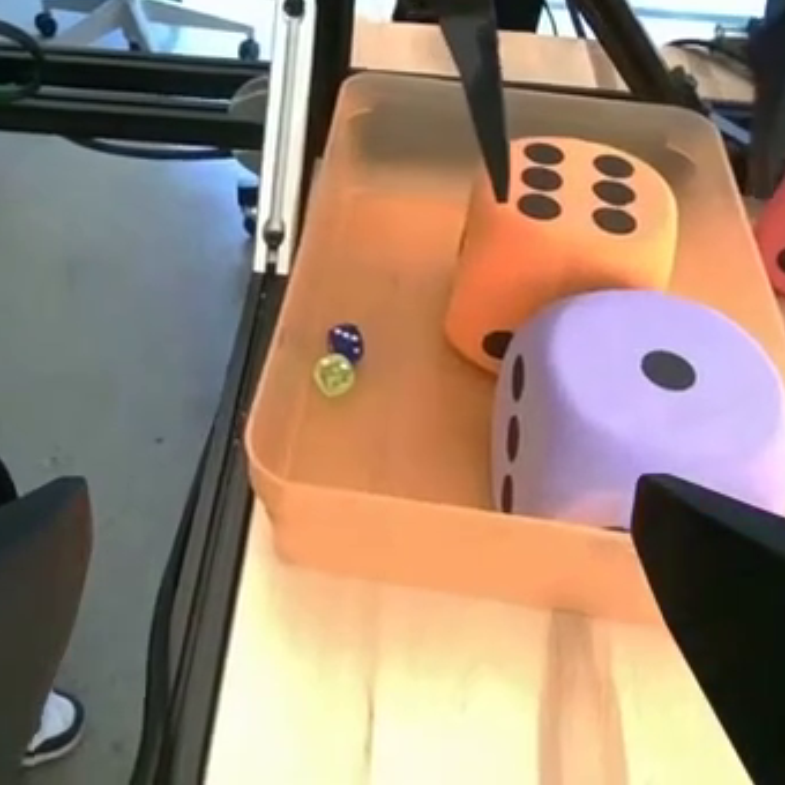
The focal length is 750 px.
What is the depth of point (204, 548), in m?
0.282
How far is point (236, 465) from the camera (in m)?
0.308
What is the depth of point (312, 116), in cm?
41.5
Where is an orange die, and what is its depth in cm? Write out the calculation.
Position in the image: (566, 232)
Edges: (462, 238), (667, 285)
Size in pixels = √((667 − 462)² + (285 − 238)²) = 210 px
True size ≈ 8.0 cm
Distance = focal length × true size / size in pixels = 750 × 8.0 / 210 = 28.6 cm
